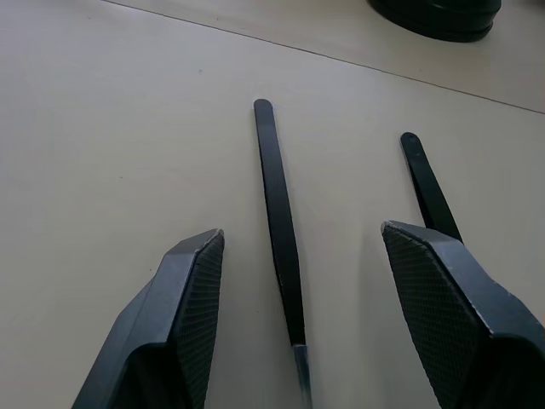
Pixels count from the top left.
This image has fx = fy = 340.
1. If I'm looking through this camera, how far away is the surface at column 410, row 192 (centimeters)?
approx. 14.1 cm
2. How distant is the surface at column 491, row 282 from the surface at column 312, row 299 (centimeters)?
approx. 5.3 cm
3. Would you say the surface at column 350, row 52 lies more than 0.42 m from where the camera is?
no
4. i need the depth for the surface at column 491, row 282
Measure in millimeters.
approx. 64 mm
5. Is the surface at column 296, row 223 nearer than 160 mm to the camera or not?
yes
